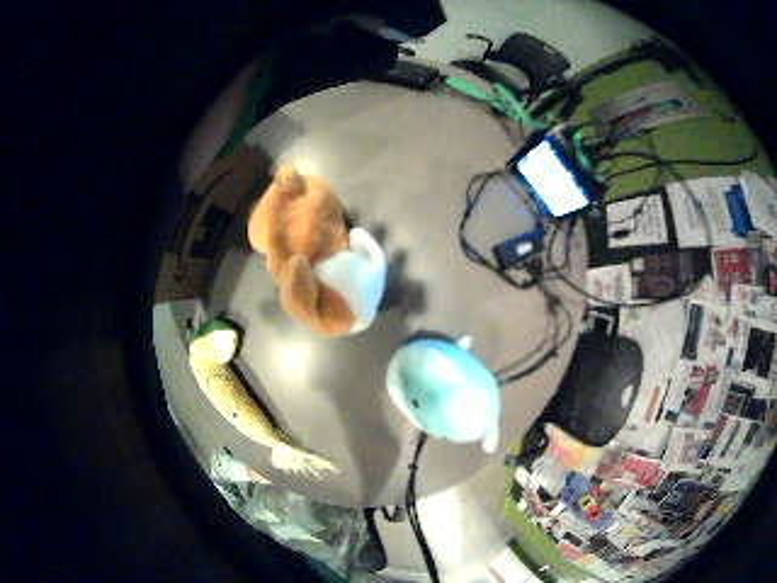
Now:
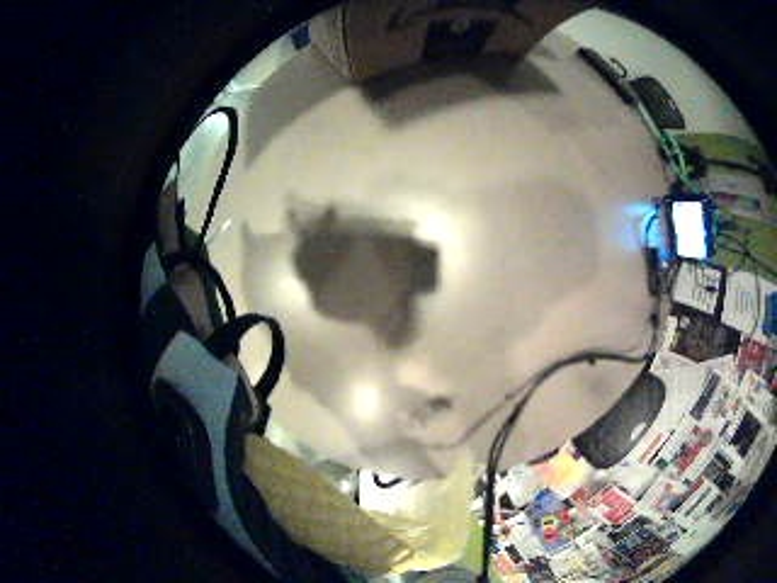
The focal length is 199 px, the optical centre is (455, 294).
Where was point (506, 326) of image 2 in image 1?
[321, 414]
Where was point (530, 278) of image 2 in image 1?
[316, 376]
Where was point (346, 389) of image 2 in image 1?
[274, 461]
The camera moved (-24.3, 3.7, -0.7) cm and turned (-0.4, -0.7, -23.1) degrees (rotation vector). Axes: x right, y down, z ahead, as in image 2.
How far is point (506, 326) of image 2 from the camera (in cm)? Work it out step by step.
In image 1: (321, 414)
Lens distortion: too large to triangulate
Estimated depth ≈ 17.9 cm
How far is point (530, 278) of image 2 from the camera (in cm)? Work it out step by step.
In image 1: (316, 376)
Lens distortion: too large to triangulate
Estimated depth ≈ 18.0 cm
